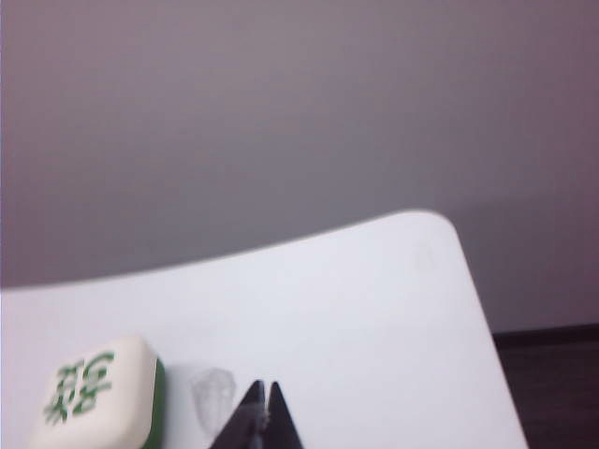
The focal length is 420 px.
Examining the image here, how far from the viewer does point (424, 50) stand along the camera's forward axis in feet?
2.033

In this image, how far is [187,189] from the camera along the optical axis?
2.640 feet

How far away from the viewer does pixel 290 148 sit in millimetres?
732

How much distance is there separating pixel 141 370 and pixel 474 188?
2.035 feet

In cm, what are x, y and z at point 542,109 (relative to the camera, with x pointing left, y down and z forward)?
(-36.3, -17.3, 65.4)

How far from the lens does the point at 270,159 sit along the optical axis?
0.749 metres

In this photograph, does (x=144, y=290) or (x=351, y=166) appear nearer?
(x=144, y=290)

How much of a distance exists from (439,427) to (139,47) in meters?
0.645

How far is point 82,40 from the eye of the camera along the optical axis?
2.147 ft

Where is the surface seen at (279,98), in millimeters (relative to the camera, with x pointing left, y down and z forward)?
(41, -199, 681)

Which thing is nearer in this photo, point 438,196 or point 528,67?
point 528,67

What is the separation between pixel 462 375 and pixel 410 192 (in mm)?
487

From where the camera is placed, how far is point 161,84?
685 millimetres

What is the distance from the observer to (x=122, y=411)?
302 millimetres

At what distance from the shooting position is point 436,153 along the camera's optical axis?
716 millimetres

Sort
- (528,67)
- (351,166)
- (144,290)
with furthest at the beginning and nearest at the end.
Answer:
(351,166) > (528,67) > (144,290)

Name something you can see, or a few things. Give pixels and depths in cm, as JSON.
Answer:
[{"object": "block", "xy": [93, 392], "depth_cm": 31.5}]

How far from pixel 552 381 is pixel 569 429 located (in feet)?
0.410
